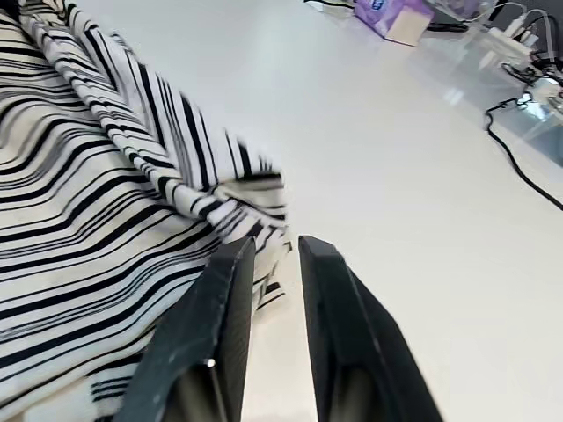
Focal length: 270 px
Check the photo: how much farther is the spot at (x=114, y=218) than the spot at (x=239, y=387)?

about 6.8 centimetres

